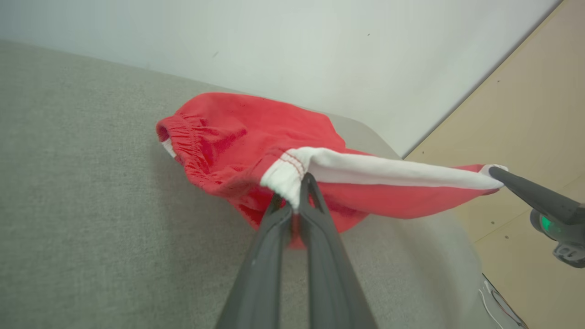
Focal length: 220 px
Operator: depth from camera for the point at column 108, row 176
Use a full sentence.
Robot: The estimated depth of the point at column 108, row 176 from the camera is 17.9 centimetres.
Operator: Depth check: which is nearer the camera, the point at column 106, row 252 or the point at column 415, row 133? Use a full sentence.
Robot: Of the point at column 106, row 252 and the point at column 415, row 133, the shallower in depth is the point at column 106, row 252.
Operator: Can you tell how far the point at column 149, row 237 is from the camera? Use a full sentence.
Robot: The point at column 149, row 237 is at a depth of 16.5 centimetres.
Operator: Work out how far the point at column 273, row 13 is from the camera's viewpoint. Use a full sentence.
Robot: From the lens, the point at column 273, row 13 is about 50.7 centimetres away.
Operator: Find out if the point at column 371, row 88 is farther than 39 centimetres from the camera
True or false?
Robot: true
Operator: Find the depth of the point at column 156, row 38. Use a full sentence.
Robot: Looking through the camera, the point at column 156, row 38 is about 44.1 centimetres away.
Operator: Straight-line distance, the point at column 106, row 252 to the point at column 149, row 237? Use a full sentence.
Robot: From the point at column 106, row 252 to the point at column 149, row 237 it is 2.7 centimetres.
